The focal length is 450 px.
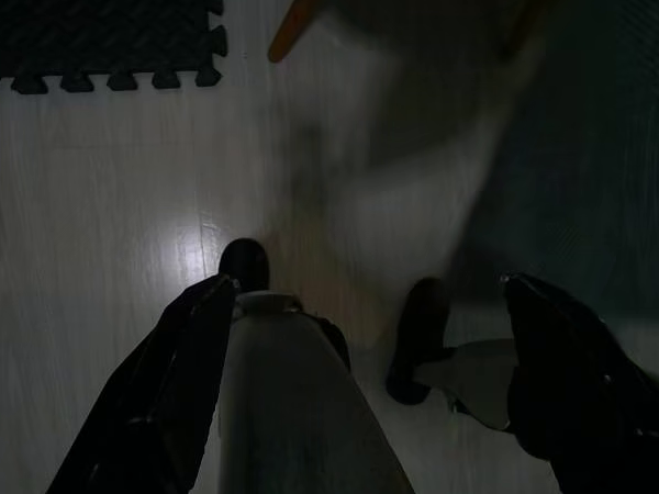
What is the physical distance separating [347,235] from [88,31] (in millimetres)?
409

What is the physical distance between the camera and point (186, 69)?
579 mm

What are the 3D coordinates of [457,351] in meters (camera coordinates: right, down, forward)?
(0.138, 0.113, 0.479)

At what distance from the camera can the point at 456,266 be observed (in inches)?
25.85

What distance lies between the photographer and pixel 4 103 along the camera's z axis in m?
0.543

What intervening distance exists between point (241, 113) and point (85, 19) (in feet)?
0.683

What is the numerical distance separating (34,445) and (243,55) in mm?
568

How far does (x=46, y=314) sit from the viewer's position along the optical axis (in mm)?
568

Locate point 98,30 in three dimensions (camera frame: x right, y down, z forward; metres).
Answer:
(-0.279, -0.262, 0.540)

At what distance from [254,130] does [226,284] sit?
1.733 feet

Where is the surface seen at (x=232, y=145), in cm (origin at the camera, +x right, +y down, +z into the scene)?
(-12.9, -13.6, 59.7)

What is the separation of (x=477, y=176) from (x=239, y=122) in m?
0.354

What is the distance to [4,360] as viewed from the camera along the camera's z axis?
22.20 inches

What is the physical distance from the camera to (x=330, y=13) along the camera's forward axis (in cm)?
62.1

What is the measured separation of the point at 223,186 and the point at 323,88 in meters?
0.195

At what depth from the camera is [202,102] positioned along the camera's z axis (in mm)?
589

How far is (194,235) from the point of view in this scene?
1.940 ft

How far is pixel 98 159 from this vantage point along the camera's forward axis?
1.871 feet
